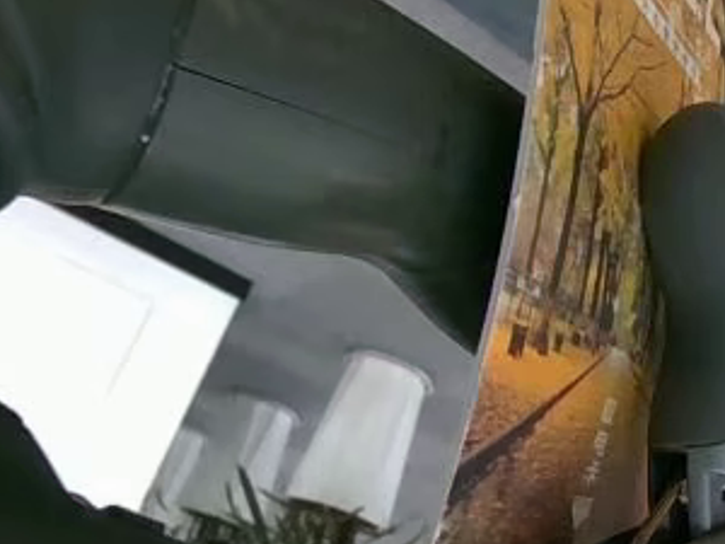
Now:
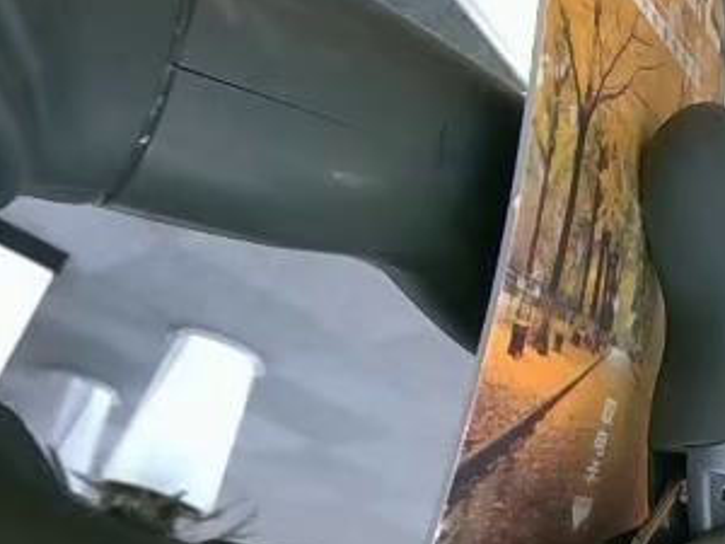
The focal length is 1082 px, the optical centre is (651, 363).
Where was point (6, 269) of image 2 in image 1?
[196, 298]
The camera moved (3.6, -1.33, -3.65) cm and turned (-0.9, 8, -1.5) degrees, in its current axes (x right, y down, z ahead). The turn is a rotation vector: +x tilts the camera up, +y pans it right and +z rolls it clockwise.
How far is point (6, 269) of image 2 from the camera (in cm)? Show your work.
Same point in image 1: (196, 298)
Lens distortion: small
Corrected for the turn = (196, 298) rotated by (0.9, -8, 1.5) degrees = (7, 261)
Shift in y = 261 - 269 = -8 px, too small to triangulate
Estimated depth: about 241.6 cm
